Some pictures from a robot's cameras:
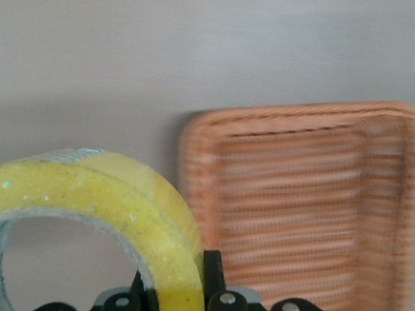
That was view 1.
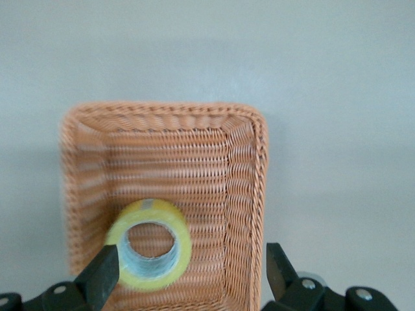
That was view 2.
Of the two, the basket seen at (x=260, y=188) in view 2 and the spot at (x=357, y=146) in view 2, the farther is the spot at (x=357, y=146) in view 2.
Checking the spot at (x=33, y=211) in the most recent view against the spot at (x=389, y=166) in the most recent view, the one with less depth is the spot at (x=33, y=211) in the most recent view.
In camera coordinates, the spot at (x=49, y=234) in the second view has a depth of 13.1 inches.
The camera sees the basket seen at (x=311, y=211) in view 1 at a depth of 15.9 inches.
